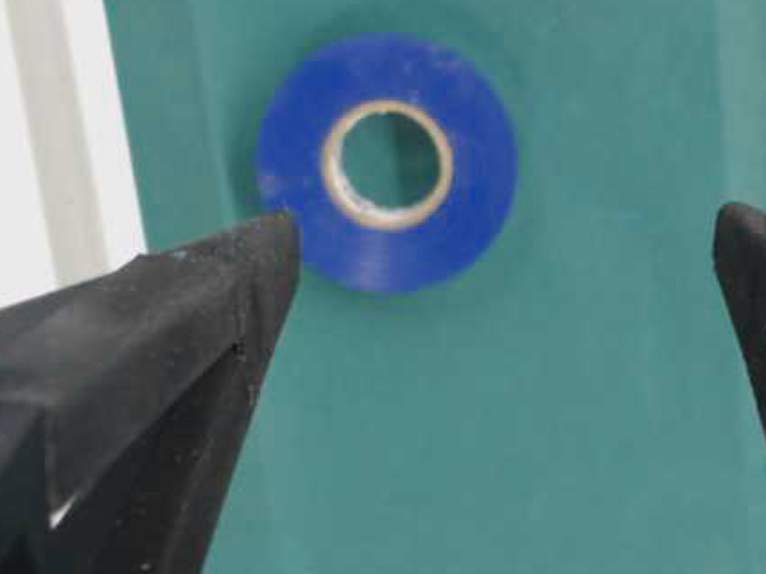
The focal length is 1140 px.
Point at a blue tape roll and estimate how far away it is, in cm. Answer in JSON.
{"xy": [422, 78], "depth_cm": 32.4}
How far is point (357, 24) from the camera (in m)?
0.34
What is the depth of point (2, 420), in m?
0.09
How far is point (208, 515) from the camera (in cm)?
13.2
